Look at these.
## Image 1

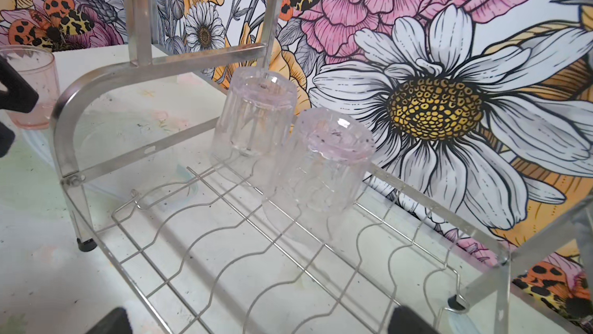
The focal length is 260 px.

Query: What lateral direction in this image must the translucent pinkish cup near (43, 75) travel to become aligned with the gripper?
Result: right
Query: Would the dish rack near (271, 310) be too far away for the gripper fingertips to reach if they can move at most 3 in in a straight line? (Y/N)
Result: Y
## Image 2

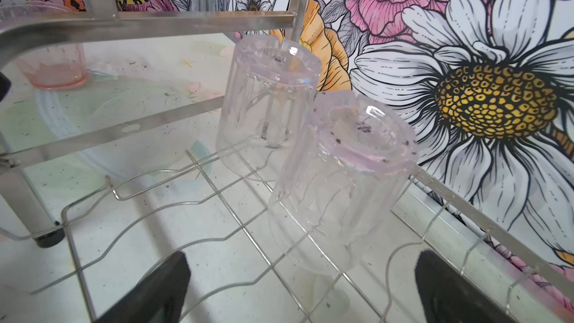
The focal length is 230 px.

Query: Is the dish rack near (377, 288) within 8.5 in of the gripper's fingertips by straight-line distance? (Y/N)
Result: Y
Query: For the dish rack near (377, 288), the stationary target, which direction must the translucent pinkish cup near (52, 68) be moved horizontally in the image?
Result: right
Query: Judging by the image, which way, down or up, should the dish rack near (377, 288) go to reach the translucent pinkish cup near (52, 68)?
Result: up
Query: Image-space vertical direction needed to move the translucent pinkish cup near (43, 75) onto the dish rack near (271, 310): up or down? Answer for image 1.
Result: down
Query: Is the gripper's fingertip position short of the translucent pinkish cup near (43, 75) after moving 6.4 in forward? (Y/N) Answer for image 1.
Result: Y
